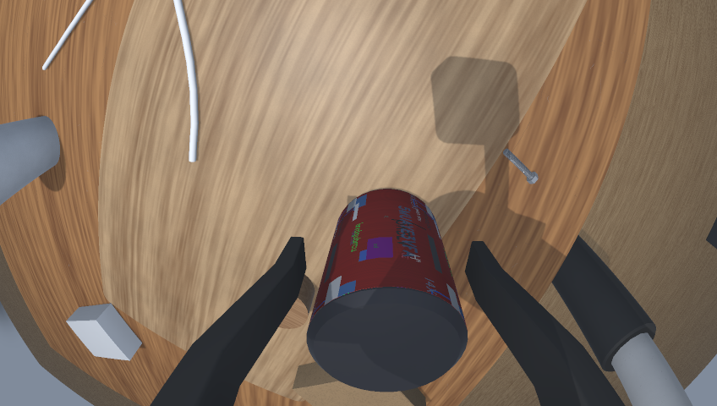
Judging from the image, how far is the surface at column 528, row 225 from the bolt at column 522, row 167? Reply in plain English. My estimate is 0.054 m.
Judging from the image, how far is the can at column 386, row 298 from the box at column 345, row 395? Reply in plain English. My estimate is 0.222 m.
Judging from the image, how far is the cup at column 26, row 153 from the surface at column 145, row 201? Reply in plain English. My estimate is 0.146 m.
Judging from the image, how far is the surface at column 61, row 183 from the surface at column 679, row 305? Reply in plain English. My estimate is 2.687 m.
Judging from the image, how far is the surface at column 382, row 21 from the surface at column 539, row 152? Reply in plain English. My estimate is 0.139 m.
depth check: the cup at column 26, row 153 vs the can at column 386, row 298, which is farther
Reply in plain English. The cup, by depth.
